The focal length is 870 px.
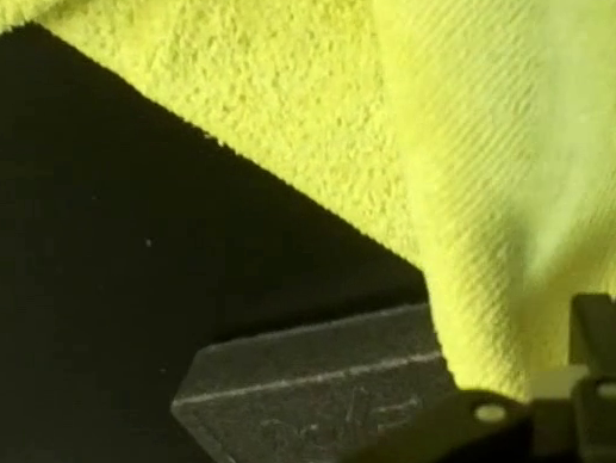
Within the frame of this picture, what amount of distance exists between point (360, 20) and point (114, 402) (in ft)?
0.734

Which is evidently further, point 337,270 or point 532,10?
point 337,270

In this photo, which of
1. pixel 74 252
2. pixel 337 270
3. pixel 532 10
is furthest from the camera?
pixel 74 252

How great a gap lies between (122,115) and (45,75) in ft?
0.088

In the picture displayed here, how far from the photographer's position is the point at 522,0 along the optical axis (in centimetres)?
17.7

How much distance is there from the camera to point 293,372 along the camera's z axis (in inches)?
12.06

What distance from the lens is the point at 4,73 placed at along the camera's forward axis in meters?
0.309

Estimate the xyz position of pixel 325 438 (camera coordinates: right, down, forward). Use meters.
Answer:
(0.007, 0.075, 0.318)

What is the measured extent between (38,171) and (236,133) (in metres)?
0.090

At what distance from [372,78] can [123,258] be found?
0.446 feet

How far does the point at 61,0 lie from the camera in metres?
0.265

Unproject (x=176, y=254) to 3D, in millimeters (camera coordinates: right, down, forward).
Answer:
(-47, 8, 333)

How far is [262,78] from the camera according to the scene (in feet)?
0.869

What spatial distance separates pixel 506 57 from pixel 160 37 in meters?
0.123

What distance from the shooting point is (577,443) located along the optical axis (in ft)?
0.361

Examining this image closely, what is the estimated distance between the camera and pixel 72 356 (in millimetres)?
388

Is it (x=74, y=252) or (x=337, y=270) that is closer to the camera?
(x=337, y=270)

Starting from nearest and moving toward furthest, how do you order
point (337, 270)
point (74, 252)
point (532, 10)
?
point (532, 10)
point (337, 270)
point (74, 252)

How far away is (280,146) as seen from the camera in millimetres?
276

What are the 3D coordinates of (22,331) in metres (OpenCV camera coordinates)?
(-0.116, 0.041, 0.387)

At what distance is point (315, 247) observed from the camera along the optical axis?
30.5 centimetres

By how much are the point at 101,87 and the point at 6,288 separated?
0.116m
